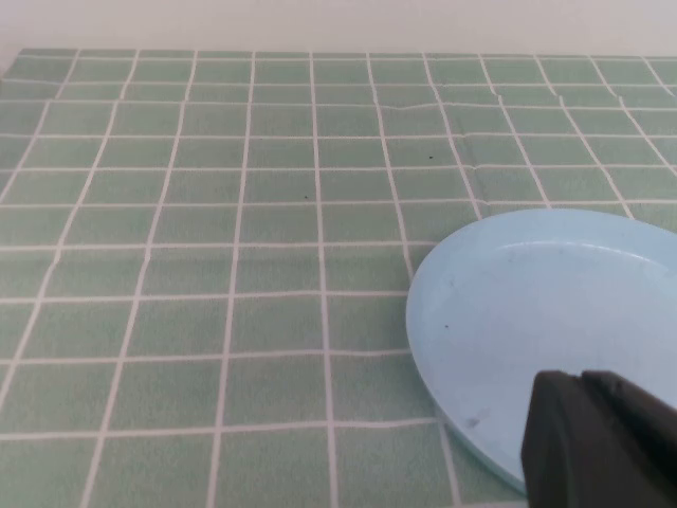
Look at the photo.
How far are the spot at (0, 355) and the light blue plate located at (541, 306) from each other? That's roughly 26.6 centimeters.
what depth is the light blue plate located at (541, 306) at 33.0 centimeters from the camera.
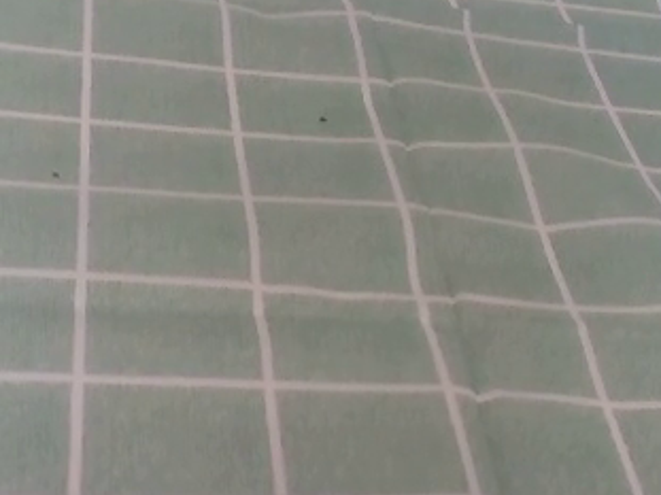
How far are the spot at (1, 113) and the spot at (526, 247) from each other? That's roughly 16.6 centimeters.
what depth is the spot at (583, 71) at 49.1 centimeters from the camera.
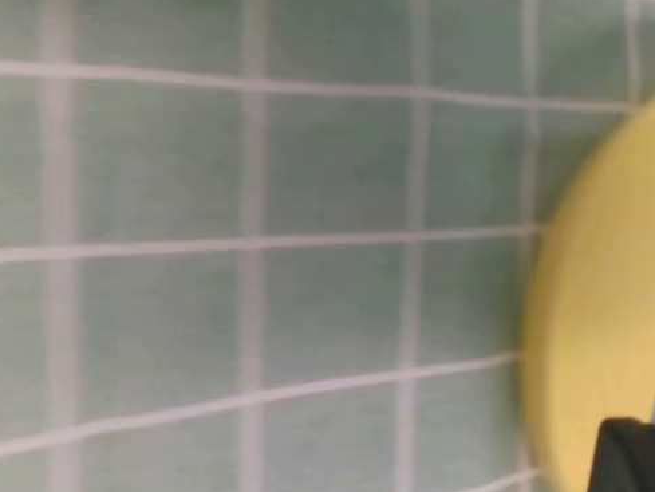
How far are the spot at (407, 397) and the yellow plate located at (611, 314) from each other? That's roughly 8.3 centimeters.
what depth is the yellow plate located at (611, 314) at 28.3 centimeters from the camera.
